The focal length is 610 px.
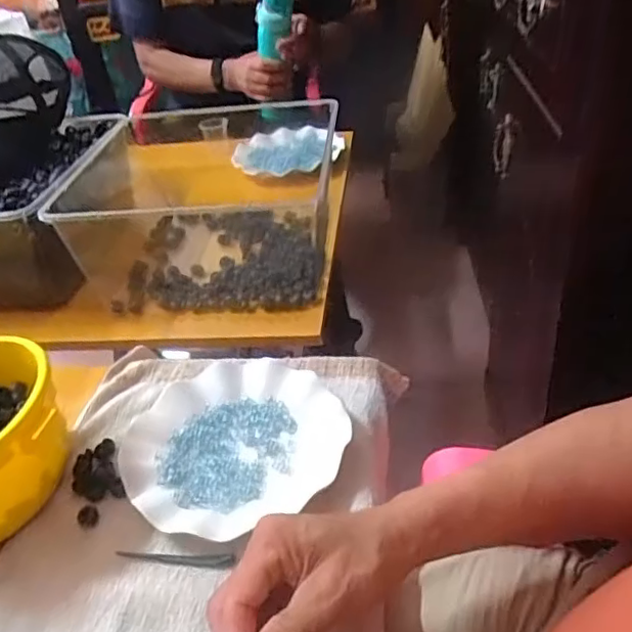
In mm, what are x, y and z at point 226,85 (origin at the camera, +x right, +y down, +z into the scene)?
(-179, -462, 1221)

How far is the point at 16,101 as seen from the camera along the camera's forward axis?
0.870 metres

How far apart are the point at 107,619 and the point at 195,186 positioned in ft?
2.396

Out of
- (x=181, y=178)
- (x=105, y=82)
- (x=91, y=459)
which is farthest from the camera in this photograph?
(x=105, y=82)

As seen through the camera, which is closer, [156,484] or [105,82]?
[156,484]

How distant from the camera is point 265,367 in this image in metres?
0.584

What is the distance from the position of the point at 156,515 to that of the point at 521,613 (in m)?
0.272

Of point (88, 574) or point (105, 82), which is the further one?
point (105, 82)

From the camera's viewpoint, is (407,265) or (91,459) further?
(407,265)

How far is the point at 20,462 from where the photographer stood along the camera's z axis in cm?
44.1

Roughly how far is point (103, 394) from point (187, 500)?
17.1cm

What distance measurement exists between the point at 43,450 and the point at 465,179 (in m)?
1.511

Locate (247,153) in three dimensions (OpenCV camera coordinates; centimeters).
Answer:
(-11.1, -26.5, 99.8)

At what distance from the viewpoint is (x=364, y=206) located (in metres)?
1.833

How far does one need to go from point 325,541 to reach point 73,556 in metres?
0.234

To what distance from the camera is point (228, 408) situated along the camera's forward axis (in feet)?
1.823

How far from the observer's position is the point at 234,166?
99.1 centimetres

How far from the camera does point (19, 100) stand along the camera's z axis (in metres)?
0.871

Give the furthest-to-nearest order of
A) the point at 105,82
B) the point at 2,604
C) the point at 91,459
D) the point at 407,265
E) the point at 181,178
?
the point at 105,82
the point at 407,265
the point at 181,178
the point at 91,459
the point at 2,604

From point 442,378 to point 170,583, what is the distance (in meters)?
1.160

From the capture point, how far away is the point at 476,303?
60.01 inches

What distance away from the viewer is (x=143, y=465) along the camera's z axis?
0.503 metres

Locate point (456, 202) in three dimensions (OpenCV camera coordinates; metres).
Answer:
(0.410, -0.330, 1.777)
